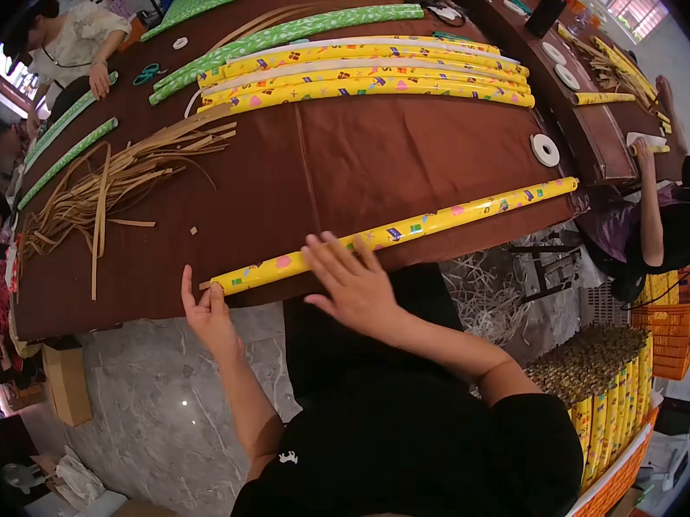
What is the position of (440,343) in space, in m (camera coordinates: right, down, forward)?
(0.127, 0.113, 0.323)

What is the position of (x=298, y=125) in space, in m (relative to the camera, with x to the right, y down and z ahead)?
(-0.079, -0.227, 0.408)

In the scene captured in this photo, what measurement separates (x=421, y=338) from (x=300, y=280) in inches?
8.30

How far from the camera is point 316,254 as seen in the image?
0.345 meters

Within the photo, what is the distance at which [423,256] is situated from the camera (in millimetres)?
398

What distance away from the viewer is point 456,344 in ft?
1.048

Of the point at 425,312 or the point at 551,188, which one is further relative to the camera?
the point at 425,312

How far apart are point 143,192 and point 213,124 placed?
0.184m

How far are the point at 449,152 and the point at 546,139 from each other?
10.12 inches

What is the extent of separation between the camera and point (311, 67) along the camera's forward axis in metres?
0.392

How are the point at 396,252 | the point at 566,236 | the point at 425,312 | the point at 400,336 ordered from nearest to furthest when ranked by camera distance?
the point at 400,336
the point at 396,252
the point at 425,312
the point at 566,236

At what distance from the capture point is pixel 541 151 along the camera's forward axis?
400 mm

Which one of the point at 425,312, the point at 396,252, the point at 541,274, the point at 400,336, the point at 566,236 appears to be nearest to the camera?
the point at 400,336

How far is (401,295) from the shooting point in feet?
1.821

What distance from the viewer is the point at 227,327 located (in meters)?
0.323

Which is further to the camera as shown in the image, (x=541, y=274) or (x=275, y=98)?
(x=541, y=274)

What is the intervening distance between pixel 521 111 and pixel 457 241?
1.187ft

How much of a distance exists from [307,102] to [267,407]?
1.693ft

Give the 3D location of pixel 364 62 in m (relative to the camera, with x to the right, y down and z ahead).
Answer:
(0.036, -0.367, 0.395)

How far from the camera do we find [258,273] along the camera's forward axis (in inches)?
13.80

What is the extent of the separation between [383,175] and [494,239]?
0.223 m

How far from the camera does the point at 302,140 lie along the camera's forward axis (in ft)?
1.329

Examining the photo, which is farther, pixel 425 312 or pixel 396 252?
pixel 425 312
